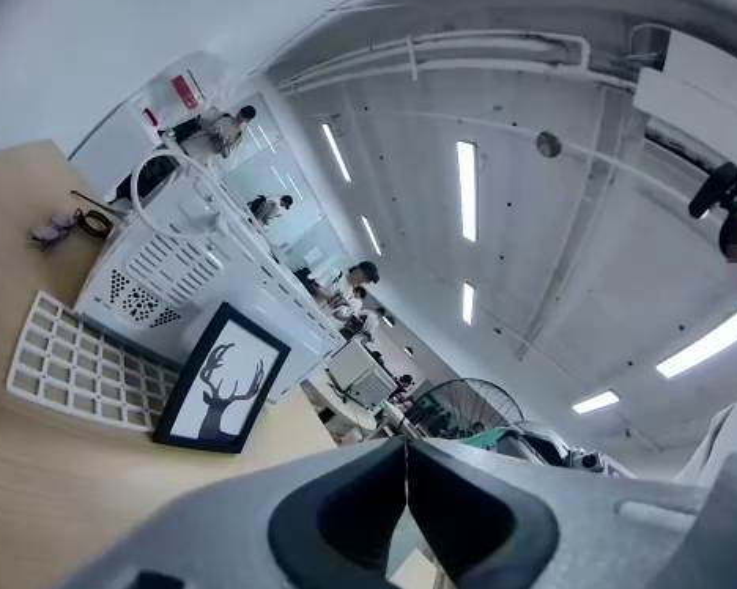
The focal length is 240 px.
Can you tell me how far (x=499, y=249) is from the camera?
354.5 centimetres

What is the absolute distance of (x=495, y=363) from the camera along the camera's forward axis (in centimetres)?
471.1

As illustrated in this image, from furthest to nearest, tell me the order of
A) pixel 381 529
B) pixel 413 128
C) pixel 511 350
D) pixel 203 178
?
pixel 511 350 > pixel 413 128 > pixel 203 178 > pixel 381 529

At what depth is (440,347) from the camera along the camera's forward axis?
5.202 meters

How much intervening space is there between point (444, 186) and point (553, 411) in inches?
198.75

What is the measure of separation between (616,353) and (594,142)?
110.12 inches

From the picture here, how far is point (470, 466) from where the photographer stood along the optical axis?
2.58 inches

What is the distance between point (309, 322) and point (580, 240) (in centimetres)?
290.5

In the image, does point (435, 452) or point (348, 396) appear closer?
point (435, 452)

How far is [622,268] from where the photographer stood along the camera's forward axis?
1.704 m

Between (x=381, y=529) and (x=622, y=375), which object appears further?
(x=622, y=375)

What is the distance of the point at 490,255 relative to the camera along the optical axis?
383.9cm

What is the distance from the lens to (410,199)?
4922mm

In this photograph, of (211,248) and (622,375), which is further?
(622,375)

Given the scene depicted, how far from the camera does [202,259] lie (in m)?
0.289

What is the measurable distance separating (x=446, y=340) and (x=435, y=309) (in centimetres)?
84.7

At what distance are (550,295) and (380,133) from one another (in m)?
4.210

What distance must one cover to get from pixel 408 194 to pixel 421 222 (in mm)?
682

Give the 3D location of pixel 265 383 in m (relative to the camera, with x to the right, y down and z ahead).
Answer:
(-0.179, 0.147, 0.378)

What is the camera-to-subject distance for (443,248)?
502.6 centimetres

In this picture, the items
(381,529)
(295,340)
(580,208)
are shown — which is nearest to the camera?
(381,529)

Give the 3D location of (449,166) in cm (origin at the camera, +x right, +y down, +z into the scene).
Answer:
(121.1, -205.2, 340.5)

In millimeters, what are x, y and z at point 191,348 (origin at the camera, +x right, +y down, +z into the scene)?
(-288, 80, 340)
